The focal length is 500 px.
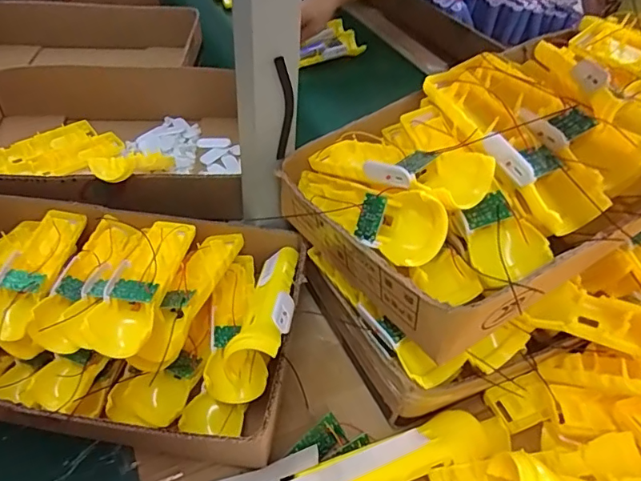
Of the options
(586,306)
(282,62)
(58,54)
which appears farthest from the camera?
(58,54)

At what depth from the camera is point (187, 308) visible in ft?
1.327

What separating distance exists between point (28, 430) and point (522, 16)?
971 millimetres

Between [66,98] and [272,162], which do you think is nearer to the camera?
[272,162]

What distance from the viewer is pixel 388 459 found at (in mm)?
402

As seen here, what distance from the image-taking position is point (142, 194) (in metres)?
0.561

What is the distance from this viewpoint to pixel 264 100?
0.398 metres

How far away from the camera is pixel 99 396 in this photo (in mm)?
393

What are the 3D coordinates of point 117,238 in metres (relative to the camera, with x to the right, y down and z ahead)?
(-0.214, -0.002, 0.499)

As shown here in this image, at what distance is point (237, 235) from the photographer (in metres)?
0.502

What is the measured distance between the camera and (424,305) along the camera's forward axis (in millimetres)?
341

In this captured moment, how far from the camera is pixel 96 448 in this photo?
419 mm

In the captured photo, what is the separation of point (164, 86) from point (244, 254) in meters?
0.341

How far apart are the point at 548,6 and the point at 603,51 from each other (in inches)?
18.49

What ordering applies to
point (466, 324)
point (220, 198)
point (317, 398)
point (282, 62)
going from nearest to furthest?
point (466, 324)
point (282, 62)
point (317, 398)
point (220, 198)

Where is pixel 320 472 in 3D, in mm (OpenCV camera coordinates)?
(-1, 178, 381)

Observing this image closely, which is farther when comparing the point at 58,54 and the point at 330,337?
the point at 58,54

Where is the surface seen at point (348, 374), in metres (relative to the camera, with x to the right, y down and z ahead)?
(0.026, 0.131, 0.493)

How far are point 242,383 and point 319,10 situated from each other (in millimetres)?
640

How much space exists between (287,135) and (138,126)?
0.379 m

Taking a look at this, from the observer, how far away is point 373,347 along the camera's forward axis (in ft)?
1.422

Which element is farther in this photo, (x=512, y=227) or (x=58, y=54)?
(x=58, y=54)

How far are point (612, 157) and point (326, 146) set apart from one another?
0.725 ft
